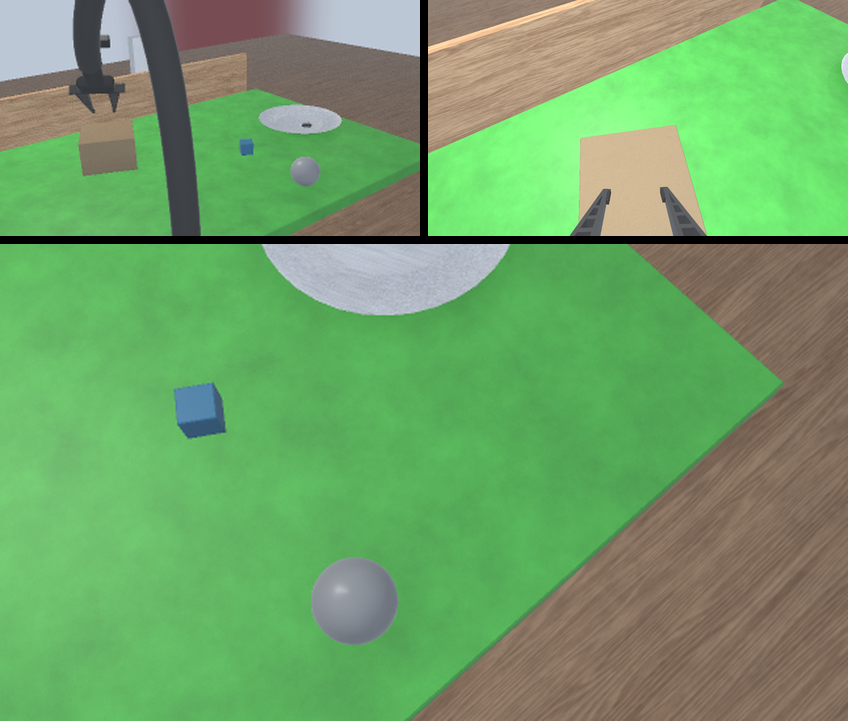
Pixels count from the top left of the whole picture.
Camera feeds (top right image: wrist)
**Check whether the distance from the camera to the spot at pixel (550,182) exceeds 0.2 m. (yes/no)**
Yes

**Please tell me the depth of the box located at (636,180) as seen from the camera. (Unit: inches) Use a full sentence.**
Measured from the camera, the box located at (636,180) is 8.6 in away.

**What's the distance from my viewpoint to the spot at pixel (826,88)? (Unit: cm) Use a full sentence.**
In camera coordinates, the spot at pixel (826,88) has a depth of 38.9 cm.

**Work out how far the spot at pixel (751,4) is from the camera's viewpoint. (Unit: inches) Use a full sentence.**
In camera coordinates, the spot at pixel (751,4) has a depth of 25.1 in.

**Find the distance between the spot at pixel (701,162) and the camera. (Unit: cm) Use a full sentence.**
The spot at pixel (701,162) sits 31.4 cm from the camera.

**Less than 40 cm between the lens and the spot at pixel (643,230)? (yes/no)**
Yes

